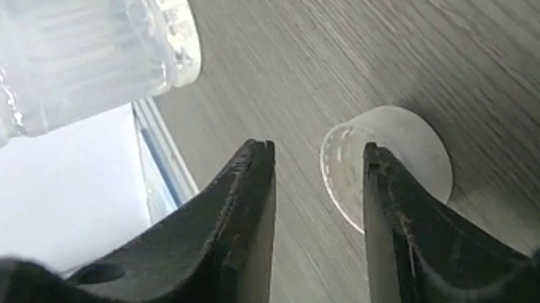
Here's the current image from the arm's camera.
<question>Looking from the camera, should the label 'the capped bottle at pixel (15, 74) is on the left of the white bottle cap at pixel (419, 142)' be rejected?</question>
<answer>no</answer>
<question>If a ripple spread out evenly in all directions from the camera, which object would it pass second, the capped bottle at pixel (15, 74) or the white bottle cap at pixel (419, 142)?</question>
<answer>the capped bottle</answer>
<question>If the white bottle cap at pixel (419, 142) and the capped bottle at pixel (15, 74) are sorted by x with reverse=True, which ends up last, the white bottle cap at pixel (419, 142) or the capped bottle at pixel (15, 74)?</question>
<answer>the capped bottle</answer>
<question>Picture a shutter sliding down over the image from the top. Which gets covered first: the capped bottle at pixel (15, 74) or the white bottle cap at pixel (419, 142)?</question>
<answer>the capped bottle</answer>
